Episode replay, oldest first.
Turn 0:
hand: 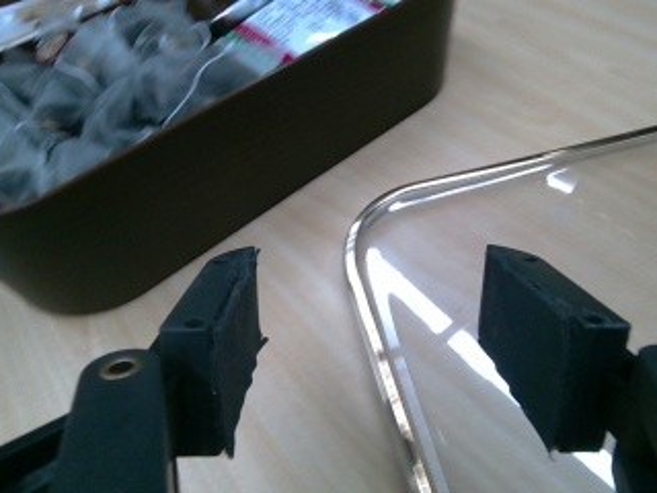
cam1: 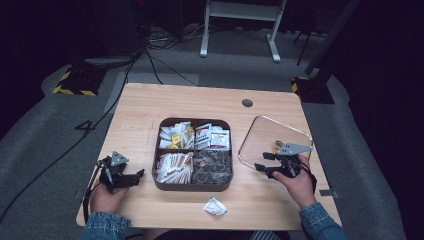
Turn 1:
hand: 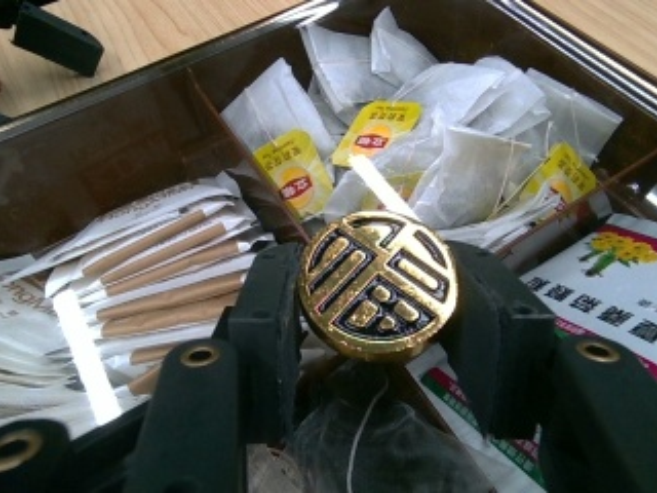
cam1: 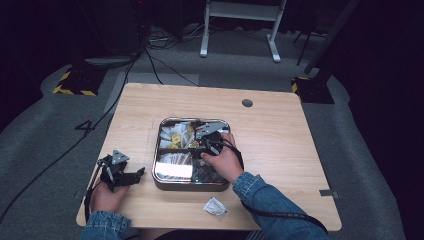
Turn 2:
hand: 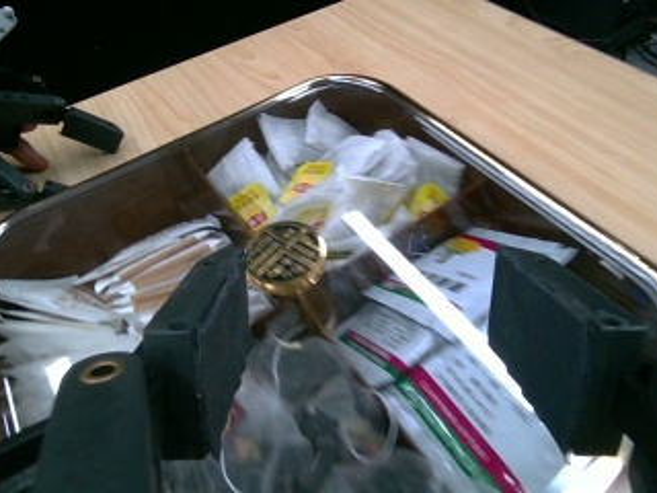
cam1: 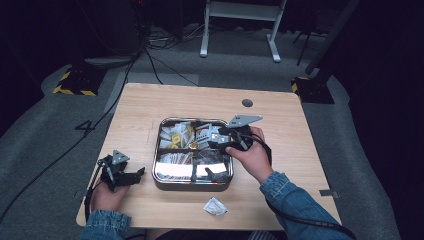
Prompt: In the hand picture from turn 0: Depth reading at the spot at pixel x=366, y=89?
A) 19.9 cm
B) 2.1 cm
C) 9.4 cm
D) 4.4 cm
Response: A

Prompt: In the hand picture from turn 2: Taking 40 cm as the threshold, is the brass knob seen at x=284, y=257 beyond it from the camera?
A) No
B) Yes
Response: A

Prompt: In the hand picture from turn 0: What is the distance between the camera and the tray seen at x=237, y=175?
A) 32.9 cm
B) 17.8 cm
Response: B

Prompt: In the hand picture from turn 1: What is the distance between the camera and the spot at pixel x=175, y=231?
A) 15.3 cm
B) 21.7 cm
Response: A

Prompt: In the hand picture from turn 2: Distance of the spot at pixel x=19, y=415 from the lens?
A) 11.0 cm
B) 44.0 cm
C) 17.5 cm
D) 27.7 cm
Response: C

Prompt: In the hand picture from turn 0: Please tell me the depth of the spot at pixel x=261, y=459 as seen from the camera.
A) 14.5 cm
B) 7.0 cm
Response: A

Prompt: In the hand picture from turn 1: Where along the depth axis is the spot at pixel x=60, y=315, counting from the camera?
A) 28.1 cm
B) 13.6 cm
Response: B

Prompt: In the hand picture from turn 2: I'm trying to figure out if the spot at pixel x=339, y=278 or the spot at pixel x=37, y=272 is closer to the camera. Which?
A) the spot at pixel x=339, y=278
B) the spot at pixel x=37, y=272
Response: A

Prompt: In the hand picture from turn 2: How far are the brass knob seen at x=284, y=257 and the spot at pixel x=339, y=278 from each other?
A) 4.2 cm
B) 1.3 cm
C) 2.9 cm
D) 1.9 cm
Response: A

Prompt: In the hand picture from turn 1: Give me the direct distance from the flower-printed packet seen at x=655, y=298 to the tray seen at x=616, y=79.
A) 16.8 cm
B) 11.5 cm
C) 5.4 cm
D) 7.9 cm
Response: D

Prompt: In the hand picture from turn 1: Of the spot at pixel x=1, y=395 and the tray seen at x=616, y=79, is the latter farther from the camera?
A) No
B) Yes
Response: B

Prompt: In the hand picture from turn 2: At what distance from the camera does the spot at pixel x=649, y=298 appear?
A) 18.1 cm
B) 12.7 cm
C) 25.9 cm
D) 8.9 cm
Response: A

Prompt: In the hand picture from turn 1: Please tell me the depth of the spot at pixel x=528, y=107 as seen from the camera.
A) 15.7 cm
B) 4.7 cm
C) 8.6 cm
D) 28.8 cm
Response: A

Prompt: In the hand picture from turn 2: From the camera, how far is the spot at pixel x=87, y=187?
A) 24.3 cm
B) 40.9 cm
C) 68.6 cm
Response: A

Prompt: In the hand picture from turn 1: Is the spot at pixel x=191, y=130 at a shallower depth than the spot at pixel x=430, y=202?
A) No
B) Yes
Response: A

